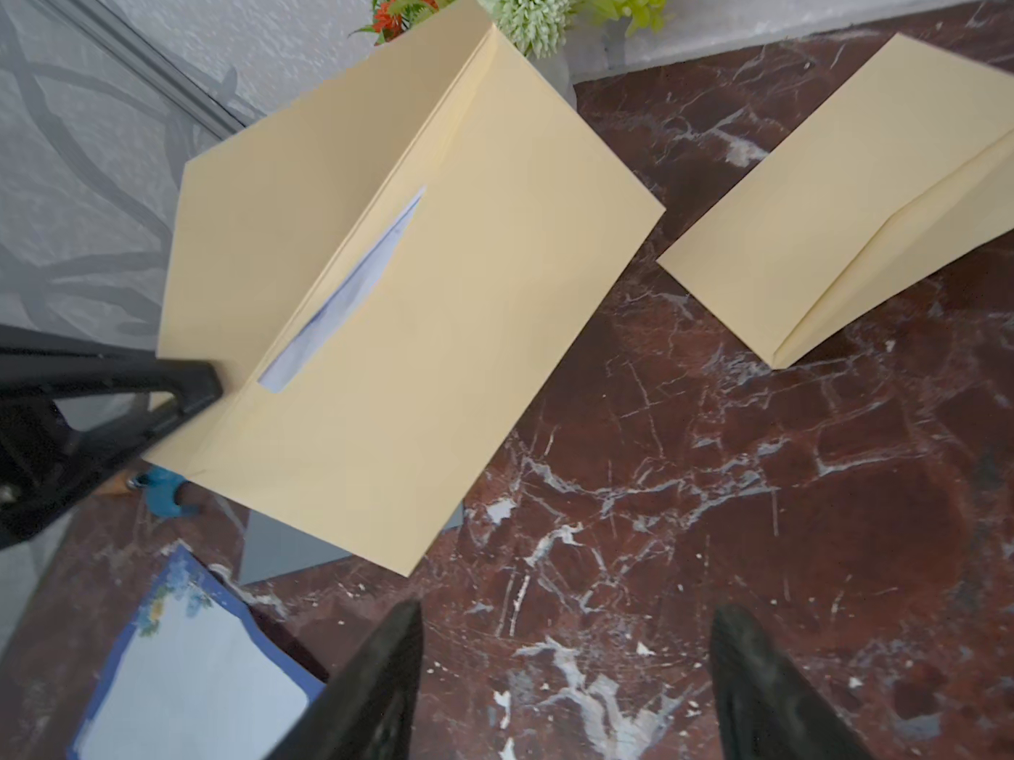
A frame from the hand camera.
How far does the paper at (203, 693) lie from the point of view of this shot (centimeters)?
37.0
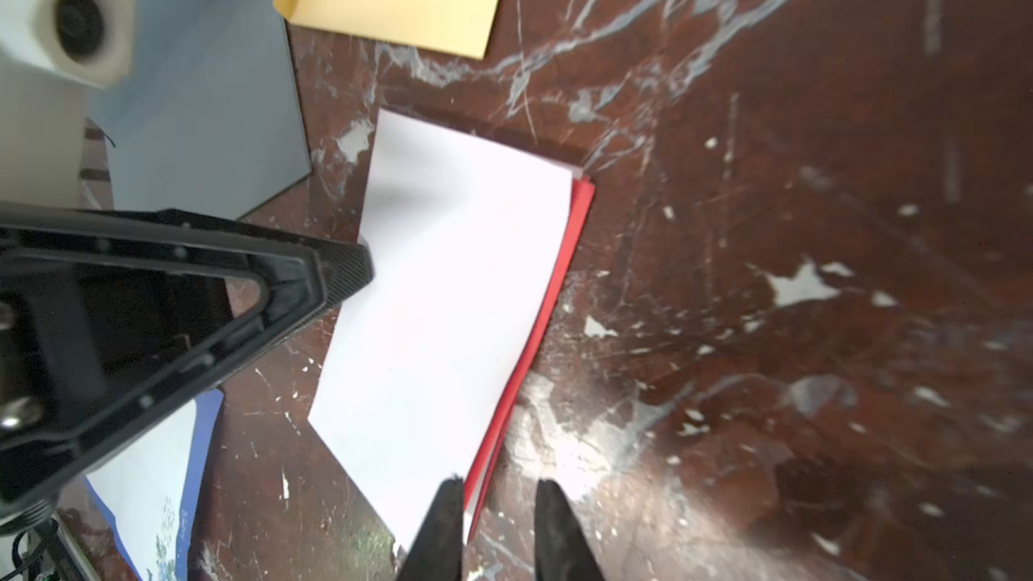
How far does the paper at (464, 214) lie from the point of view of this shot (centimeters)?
14.3
